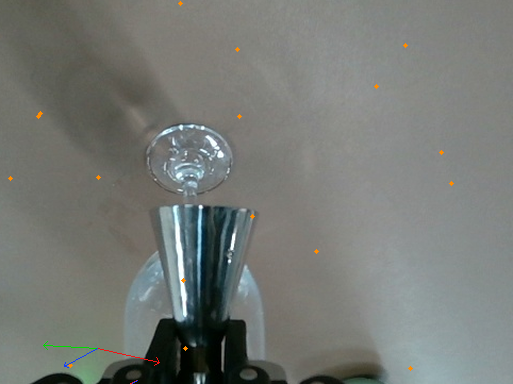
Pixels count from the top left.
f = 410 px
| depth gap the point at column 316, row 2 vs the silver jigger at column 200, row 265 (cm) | 11.6 |
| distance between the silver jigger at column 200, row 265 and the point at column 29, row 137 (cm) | 22.1 |
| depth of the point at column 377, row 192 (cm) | 38.2 |
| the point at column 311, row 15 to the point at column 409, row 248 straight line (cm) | 27.7 |
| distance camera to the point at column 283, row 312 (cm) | 50.2 |
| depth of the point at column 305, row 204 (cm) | 38.2 |
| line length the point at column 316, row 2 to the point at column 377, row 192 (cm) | 18.3 |
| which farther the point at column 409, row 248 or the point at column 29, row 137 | point at column 409, row 248 |
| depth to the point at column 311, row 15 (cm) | 26.8 |
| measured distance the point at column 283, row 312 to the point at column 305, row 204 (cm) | 18.1 |
